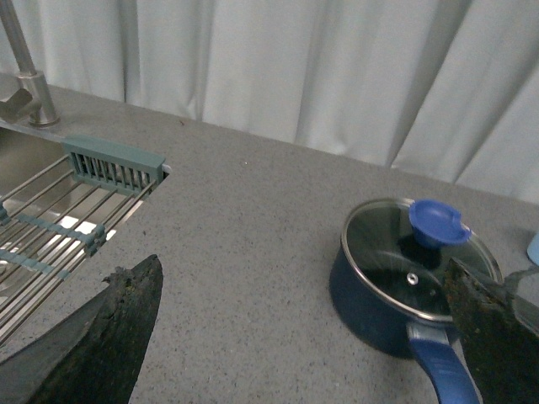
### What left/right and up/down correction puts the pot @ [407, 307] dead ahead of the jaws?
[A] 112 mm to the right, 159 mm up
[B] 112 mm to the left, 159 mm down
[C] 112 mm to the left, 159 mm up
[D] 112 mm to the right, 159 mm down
[D] 112 mm to the right, 159 mm down

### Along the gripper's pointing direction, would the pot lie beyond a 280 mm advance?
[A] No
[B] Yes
[A] No

